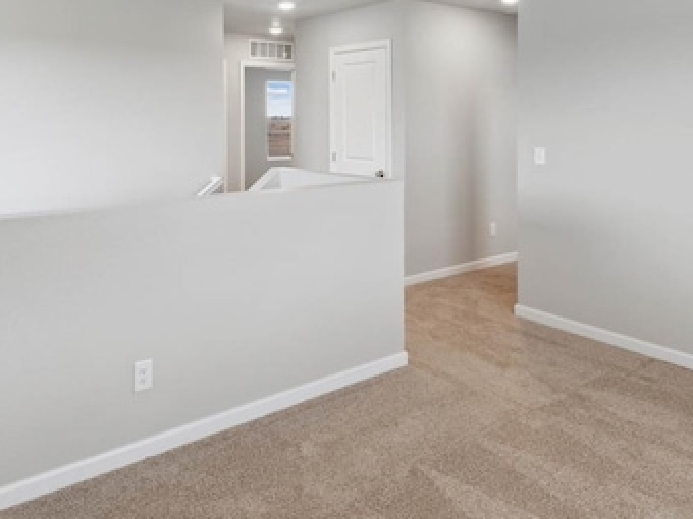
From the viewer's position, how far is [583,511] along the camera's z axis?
102 inches

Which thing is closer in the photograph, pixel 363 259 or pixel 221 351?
pixel 221 351

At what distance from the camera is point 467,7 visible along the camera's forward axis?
6107 millimetres

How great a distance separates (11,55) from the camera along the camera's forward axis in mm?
4566

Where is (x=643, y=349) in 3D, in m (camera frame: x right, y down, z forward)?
(1.81, 0.55, 4.37)

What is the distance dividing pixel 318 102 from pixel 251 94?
212cm

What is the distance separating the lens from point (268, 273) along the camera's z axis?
3.32 meters

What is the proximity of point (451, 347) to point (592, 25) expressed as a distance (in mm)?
2210

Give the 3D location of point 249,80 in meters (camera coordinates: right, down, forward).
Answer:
(-1.20, -2.21, 8.43)

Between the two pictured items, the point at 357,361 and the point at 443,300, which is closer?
the point at 357,361

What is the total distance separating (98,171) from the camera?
510cm

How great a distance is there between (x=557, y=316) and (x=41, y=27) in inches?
162

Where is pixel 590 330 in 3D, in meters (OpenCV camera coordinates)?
(1.60, 0.47, 4.69)

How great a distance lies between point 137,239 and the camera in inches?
110

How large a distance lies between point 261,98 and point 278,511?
22.3 ft

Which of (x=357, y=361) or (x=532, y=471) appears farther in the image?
(x=357, y=361)

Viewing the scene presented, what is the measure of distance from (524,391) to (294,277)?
1372 mm

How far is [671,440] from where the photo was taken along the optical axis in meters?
3.20

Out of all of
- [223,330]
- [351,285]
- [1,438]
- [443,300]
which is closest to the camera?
[1,438]

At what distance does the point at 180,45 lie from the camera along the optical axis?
17.9 feet

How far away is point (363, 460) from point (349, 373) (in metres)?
0.87

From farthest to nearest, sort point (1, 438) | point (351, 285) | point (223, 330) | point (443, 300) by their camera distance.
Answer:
point (443, 300), point (351, 285), point (223, 330), point (1, 438)

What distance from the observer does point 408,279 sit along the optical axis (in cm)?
607
